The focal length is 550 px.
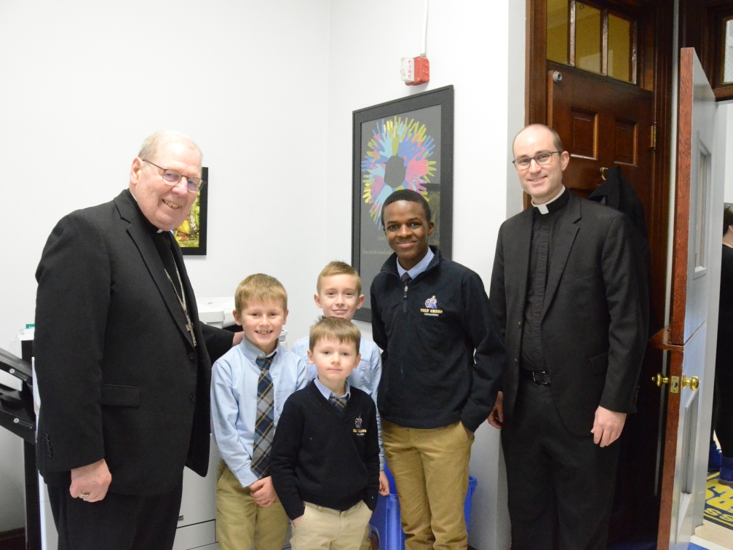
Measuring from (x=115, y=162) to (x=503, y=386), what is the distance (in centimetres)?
212

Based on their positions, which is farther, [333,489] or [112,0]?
[112,0]

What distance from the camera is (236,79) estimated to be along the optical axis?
3.04m

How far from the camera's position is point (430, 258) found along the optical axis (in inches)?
79.3

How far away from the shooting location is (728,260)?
10.8ft

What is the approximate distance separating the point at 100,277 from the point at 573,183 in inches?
75.3

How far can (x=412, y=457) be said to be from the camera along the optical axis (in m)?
2.03

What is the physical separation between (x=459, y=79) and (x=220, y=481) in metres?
1.91

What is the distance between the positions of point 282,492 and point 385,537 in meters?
0.66

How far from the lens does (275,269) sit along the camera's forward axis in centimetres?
320

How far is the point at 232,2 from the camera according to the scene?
302 centimetres

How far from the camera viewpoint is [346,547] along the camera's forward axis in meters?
1.82

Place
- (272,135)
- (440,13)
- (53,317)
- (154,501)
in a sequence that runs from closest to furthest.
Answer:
(53,317) → (154,501) → (440,13) → (272,135)

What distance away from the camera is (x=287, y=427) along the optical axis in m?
1.75

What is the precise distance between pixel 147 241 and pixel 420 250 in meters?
0.93

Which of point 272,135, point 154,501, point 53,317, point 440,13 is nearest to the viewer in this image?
point 53,317

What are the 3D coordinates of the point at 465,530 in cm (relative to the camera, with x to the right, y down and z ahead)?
(36, 94, 200)

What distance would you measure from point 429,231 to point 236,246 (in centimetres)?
142

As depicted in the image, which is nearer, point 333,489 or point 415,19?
point 333,489

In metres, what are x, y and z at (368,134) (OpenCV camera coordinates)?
(0.01, -0.77, 2.99)

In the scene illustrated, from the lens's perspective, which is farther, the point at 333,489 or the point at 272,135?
the point at 272,135

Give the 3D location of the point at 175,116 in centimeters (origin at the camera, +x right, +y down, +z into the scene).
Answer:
(-99, -83, 287)

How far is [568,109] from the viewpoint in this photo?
2346 mm
